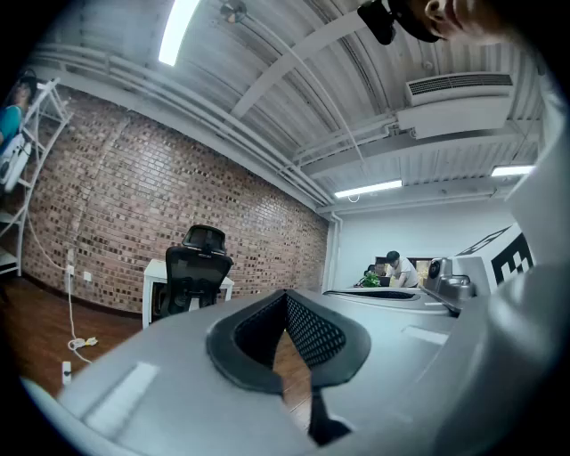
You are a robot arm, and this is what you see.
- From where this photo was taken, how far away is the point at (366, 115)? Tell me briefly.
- Depth: 1.26 meters.
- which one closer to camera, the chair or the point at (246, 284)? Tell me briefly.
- That's the chair.
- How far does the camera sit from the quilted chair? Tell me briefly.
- The camera can't see the quilted chair from here.
